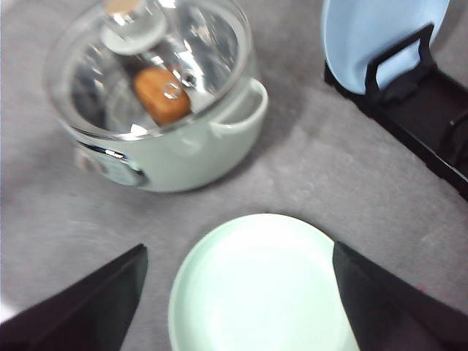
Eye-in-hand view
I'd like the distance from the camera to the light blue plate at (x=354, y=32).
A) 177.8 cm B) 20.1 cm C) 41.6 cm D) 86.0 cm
C) 41.6 cm
